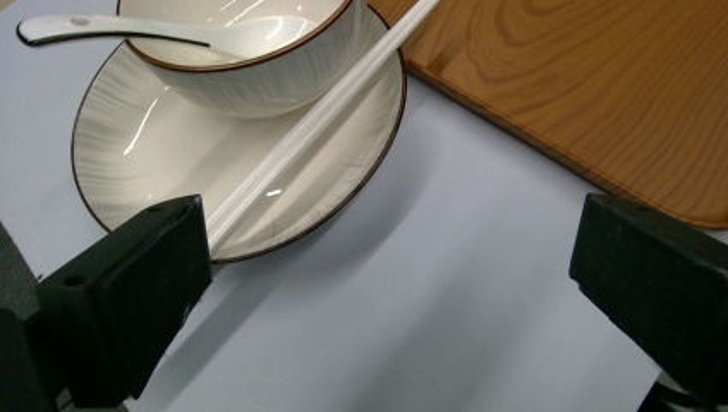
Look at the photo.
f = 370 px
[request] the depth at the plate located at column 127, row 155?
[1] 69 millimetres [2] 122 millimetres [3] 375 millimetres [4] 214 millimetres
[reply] [4] 214 millimetres
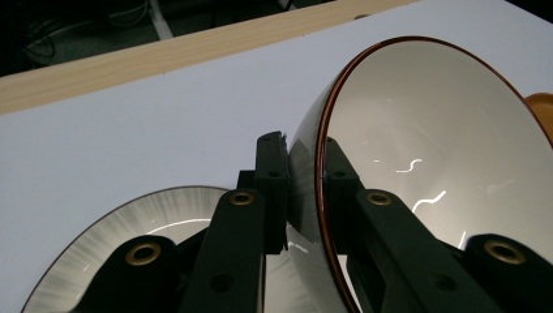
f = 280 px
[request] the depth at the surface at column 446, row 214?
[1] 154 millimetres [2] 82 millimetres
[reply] [1] 154 millimetres
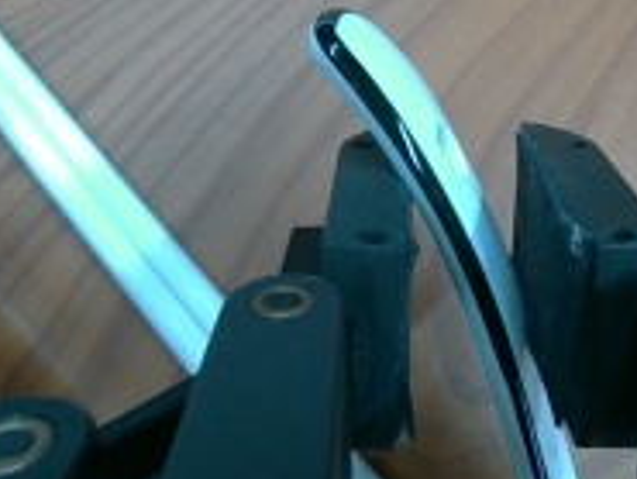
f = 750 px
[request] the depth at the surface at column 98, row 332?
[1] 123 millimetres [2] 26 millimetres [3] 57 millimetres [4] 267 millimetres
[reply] [1] 123 millimetres
